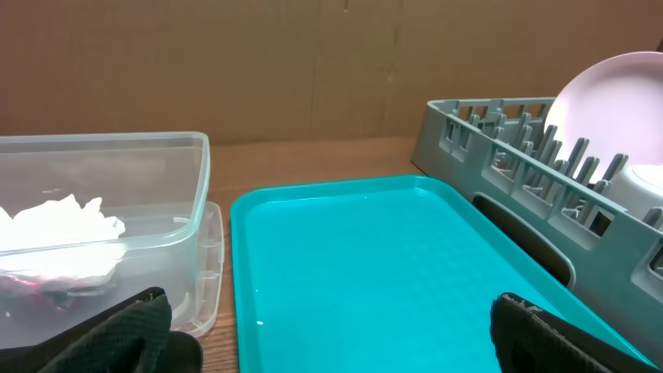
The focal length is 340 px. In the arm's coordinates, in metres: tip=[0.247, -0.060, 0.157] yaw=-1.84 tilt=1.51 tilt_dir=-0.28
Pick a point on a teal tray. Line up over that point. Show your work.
Teal tray: pixel (376, 265)
Spot straight below the gripper: below the image
Offset right in the image ≈ 0.060 m
Offset up in the image ≈ 0.198 m
Image right, in the arm's axes = (cos(yaw), sin(yaw)) = (cos(-1.84), sin(-1.84)) = (-0.266, -0.964)
Image up, in the arm's axes = (-sin(yaw), cos(yaw)) = (0.964, -0.266)
Move = offset right × image right + offset up × image up = 0.060 × (-0.266, -0.964) + 0.198 × (0.964, -0.266) = (0.175, -0.111) m
Goal = tip + move = (0.247, -0.060) + (0.175, -0.111) = (0.422, -0.171) m
Length of the move = √(0.175² + (-0.111)²) = 0.207 m
Already lined up (within 0.02 m)? 0.207 ≥ 0.02, so no
